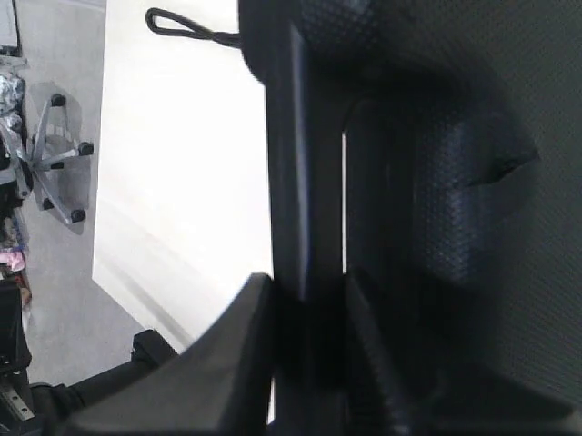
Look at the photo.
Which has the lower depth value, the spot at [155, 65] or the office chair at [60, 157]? spot at [155, 65]
